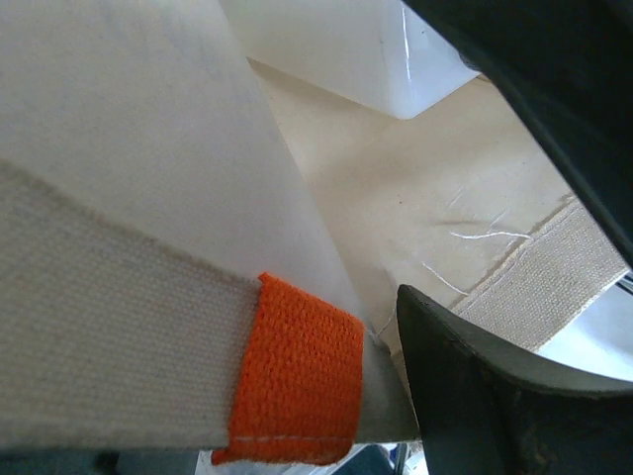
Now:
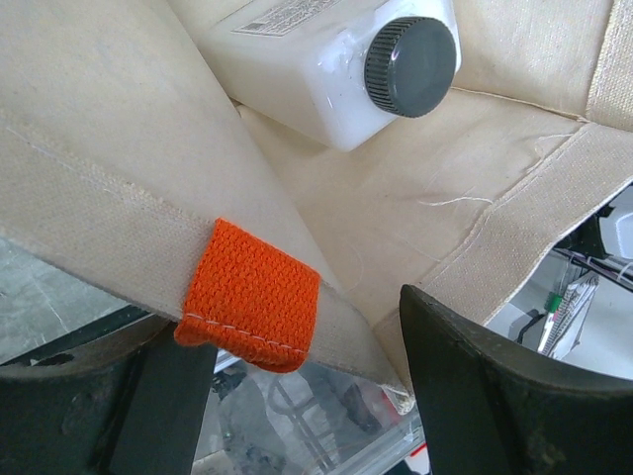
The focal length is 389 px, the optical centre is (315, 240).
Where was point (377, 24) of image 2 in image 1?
out of view
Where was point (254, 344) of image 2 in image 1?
moved
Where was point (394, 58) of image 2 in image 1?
out of view
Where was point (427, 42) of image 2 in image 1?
out of view
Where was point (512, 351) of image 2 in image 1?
on the gripper
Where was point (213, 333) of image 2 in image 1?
on the gripper
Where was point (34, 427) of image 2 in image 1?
on the gripper
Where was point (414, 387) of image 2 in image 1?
on the gripper
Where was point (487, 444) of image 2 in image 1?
on the gripper
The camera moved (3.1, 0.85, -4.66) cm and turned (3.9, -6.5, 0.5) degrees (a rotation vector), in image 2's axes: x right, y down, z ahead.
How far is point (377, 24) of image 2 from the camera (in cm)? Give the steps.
Match in image 1: out of view, so can't triangulate
Depth by eye ~ 14.6 cm
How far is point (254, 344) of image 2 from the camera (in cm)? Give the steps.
Match in image 1: it moved, so can't triangulate
Depth by eye ~ 7.8 cm
